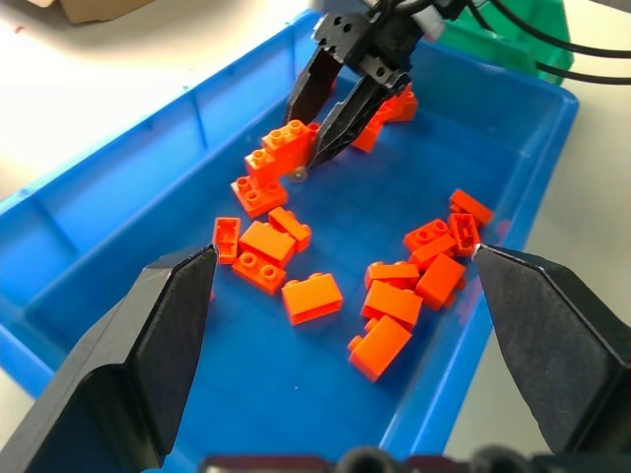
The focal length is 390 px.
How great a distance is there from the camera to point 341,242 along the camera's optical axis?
253 millimetres

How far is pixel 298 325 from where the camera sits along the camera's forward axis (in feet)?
0.72

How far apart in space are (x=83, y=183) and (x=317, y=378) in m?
0.17

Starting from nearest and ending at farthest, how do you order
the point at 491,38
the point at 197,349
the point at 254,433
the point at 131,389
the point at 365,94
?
1. the point at 131,389
2. the point at 197,349
3. the point at 254,433
4. the point at 365,94
5. the point at 491,38

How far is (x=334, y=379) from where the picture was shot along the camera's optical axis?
0.20m

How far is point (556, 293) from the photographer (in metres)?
0.07

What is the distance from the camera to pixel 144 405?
6.3 centimetres

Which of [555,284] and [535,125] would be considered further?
[535,125]

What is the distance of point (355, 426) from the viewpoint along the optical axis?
19.0 cm

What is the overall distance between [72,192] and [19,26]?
12.28 inches

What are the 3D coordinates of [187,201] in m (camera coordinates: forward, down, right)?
(0.265, -0.025, -0.086)

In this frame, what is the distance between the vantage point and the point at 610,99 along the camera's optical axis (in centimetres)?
38.0

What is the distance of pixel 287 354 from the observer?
0.686 feet

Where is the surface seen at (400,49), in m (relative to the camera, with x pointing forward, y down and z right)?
(0.241, -0.118, 0.054)

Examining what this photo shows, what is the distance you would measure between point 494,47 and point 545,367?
0.30 metres

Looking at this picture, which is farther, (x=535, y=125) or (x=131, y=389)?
(x=535, y=125)

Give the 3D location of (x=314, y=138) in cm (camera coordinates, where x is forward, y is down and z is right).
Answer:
(26.9, -6.9, 0.0)

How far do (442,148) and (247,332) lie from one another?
0.21 meters

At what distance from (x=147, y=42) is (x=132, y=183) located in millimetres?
228

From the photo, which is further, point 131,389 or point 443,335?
point 443,335

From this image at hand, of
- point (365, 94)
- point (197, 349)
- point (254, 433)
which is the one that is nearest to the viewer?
point (197, 349)

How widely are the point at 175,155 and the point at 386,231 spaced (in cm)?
15.1

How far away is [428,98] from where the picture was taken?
333 mm
